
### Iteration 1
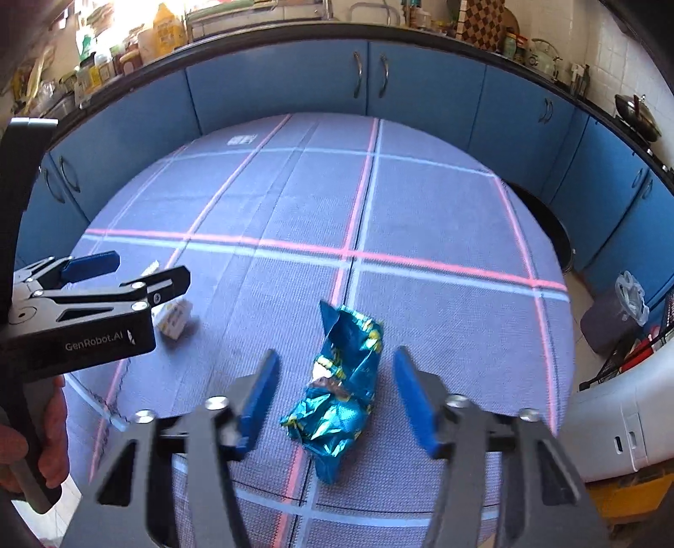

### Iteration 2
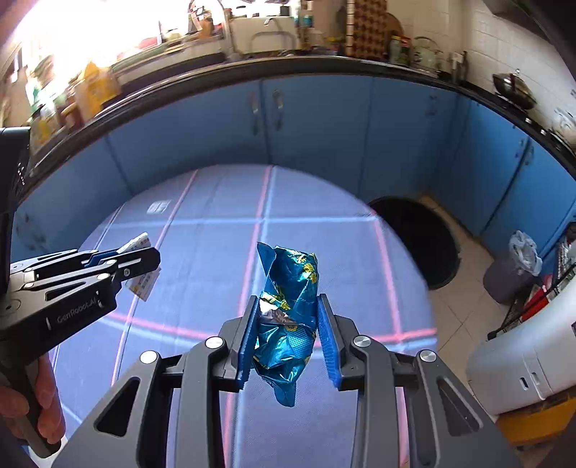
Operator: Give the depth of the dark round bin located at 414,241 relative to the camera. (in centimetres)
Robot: 46.6
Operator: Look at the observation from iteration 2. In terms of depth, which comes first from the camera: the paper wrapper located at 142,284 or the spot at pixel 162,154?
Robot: paper wrapper located at 142,284
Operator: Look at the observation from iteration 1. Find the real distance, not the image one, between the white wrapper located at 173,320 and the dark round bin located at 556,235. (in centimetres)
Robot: 56.3
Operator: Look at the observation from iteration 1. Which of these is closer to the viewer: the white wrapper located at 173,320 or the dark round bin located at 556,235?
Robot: white wrapper
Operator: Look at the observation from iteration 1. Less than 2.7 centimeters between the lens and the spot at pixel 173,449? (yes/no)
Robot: no
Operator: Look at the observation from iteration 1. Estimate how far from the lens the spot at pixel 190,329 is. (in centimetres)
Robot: 15.8
